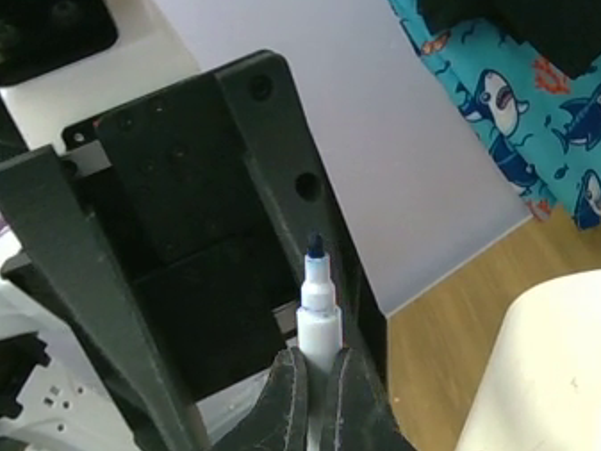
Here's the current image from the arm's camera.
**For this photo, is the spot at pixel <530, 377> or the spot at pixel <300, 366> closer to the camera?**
The spot at pixel <300, 366>

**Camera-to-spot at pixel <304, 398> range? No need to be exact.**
Approx. 11 centimeters

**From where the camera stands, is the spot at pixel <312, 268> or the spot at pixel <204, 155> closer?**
The spot at pixel <312, 268>

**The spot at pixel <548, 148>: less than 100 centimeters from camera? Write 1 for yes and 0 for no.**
1

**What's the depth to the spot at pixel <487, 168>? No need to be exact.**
Approx. 82 centimeters

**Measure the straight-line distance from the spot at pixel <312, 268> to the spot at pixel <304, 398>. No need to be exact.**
Approx. 3 centimeters

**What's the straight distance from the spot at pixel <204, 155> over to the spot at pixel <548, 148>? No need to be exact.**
Approx. 45 centimeters

